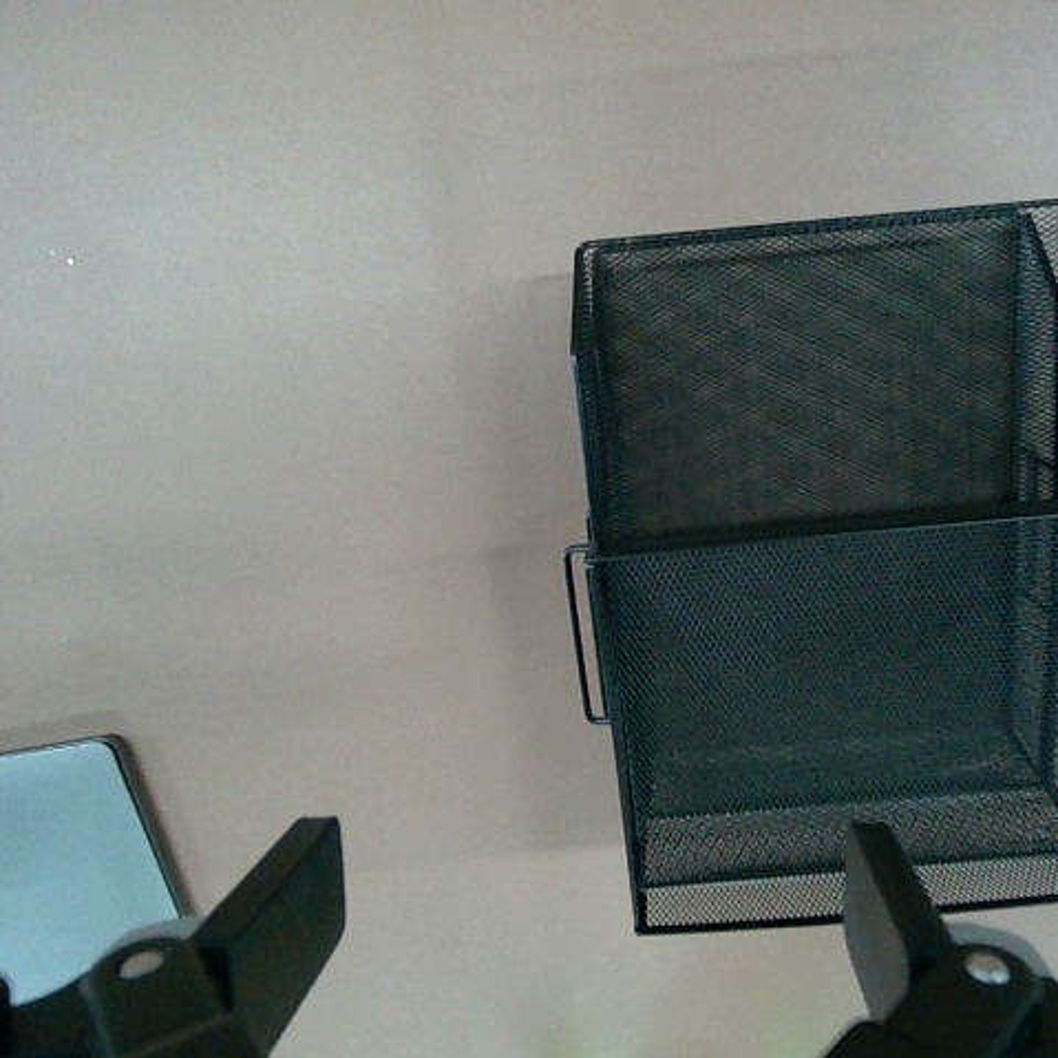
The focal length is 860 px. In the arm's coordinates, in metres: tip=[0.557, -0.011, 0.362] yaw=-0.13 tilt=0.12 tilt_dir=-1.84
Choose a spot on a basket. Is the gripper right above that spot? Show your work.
Basket: at (862, 562)
Going straight down, the gripper lands at: (637, 556)
Offset right in the image: about 0.132 m
Offset up in the image: about -0.045 m
Image right, in the arm's axes = (cos(yaw), sin(yaw)) = (cos(-0.13), sin(-0.13)) = (0.992, -0.130)
Image up, in the arm's axes = (-sin(yaw), cos(yaw)) = (0.130, 0.992)
Move = offset right * image right + offset up * image up = 0.132 * (0.992, -0.130) + (-0.045) * (0.130, 0.992) = (0.125, -0.062) m
New position = tip + move = (0.557, -0.011) + (0.125, -0.062) = (0.682, -0.073) m
Length of the move = sqrt(0.125^2 + (-0.062)^2) = 0.140 m
Lined up (within 0.02 m)? 0.140 >= 0.02, so no
